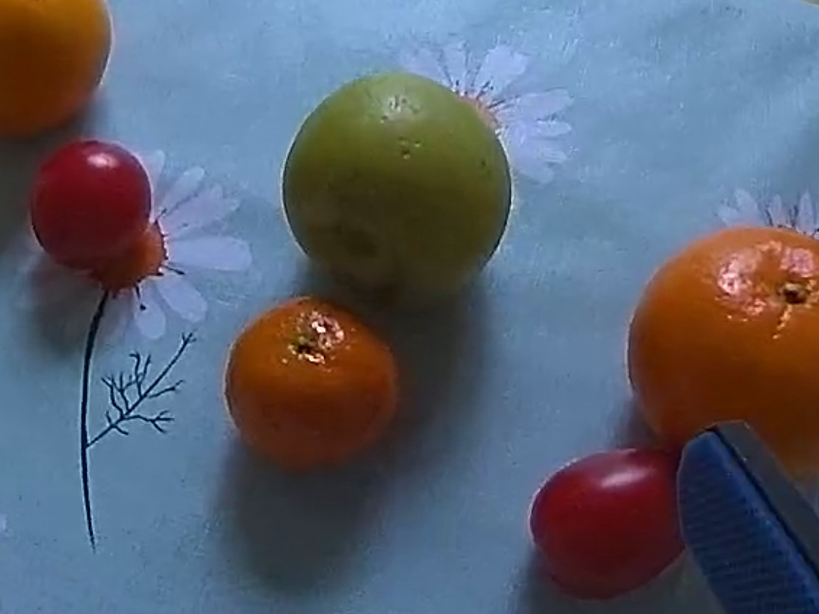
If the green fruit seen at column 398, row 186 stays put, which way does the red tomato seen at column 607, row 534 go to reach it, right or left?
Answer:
left
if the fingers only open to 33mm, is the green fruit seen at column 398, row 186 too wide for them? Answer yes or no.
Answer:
yes
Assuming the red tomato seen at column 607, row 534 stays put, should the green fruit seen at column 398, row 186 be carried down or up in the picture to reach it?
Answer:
down
